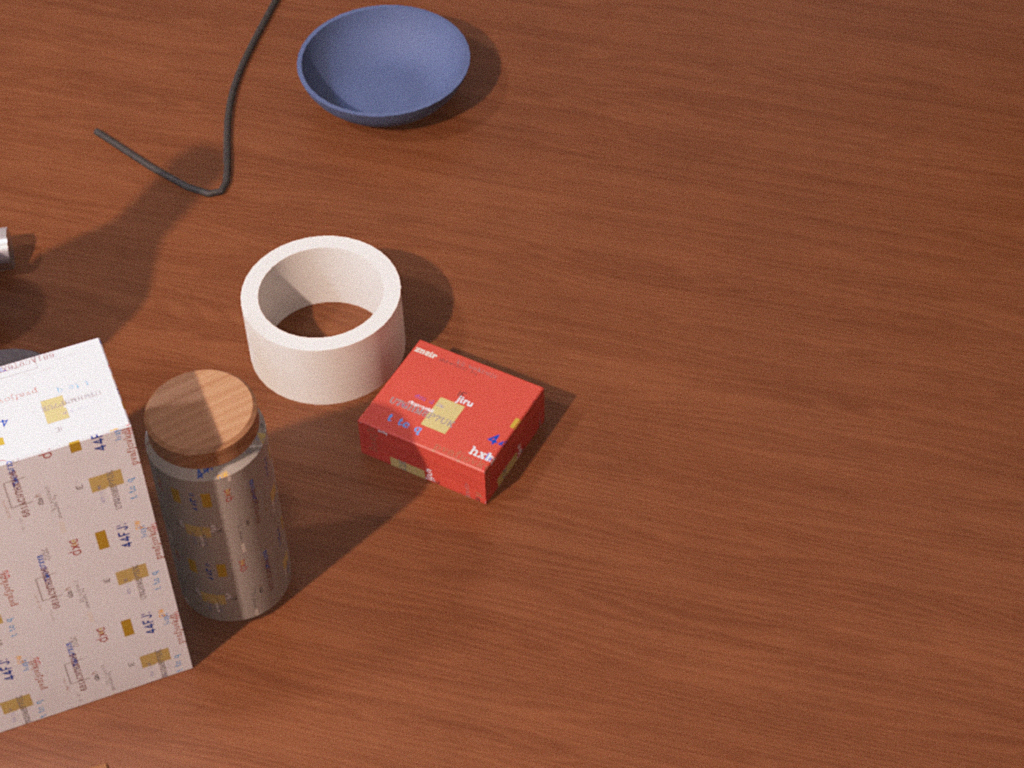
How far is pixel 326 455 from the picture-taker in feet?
3.963

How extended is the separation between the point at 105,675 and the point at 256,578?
94 millimetres

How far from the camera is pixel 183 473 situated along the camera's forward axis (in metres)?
1.033

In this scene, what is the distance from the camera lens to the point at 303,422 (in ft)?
4.020

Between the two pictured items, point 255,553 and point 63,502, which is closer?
point 63,502

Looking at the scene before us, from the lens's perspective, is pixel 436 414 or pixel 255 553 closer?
pixel 255 553

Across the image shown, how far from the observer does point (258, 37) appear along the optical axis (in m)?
1.463

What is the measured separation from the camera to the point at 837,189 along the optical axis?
4.421 ft

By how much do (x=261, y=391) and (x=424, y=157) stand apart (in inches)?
8.95

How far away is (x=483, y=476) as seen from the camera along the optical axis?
116.1 cm

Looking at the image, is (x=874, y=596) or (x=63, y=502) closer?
(x=63, y=502)

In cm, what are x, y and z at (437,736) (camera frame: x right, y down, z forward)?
(-3.9, 18.5, 107.8)

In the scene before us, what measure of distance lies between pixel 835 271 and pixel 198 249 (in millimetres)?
409

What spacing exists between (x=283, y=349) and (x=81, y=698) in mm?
238

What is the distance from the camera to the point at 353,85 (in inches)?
56.05

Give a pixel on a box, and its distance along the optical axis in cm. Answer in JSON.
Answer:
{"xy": [452, 421], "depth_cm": 118.3}

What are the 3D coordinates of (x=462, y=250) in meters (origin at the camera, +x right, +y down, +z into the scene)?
(-0.032, -0.086, 1.319)

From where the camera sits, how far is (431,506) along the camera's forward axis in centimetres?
118.1
